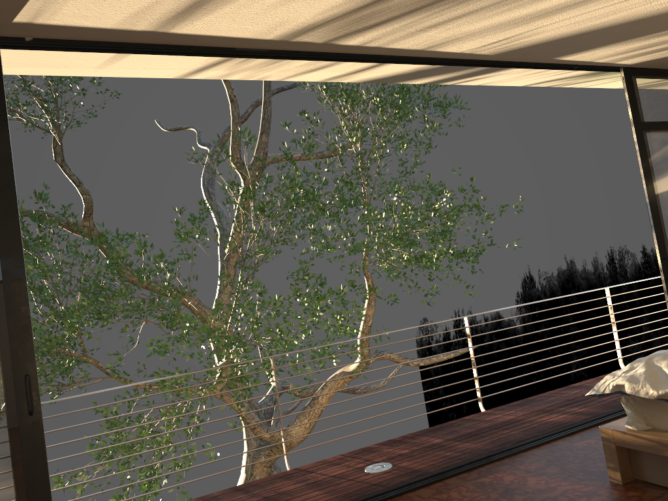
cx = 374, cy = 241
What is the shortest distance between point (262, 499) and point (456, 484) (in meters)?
1.14

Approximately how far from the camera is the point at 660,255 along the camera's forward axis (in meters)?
4.29

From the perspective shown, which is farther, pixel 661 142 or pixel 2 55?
pixel 661 142

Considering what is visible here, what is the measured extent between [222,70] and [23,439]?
7.38ft

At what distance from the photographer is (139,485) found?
250 inches

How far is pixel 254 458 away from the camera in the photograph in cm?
1120

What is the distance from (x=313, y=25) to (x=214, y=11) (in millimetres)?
497

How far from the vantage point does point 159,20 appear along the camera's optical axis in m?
2.54

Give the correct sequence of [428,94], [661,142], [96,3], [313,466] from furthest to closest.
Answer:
[428,94]
[661,142]
[313,466]
[96,3]

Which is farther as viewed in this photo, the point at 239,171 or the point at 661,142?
the point at 239,171

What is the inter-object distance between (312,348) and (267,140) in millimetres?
8119

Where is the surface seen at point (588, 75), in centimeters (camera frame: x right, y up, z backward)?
(173, 134, -465)

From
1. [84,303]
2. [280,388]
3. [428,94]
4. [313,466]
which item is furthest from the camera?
[280,388]

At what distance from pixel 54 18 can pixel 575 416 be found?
3.86 metres

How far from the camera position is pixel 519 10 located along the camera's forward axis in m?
2.82

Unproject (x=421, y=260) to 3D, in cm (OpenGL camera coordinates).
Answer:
(60, -24, -728)

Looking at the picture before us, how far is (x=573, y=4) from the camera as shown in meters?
2.80

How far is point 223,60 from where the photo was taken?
3305 millimetres

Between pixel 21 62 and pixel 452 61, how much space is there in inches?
97.1

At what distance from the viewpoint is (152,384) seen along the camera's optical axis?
9.33 metres

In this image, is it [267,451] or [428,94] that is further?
[267,451]

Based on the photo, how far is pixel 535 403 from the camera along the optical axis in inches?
181

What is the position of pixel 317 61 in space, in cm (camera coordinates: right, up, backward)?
(-34, 109, -349)
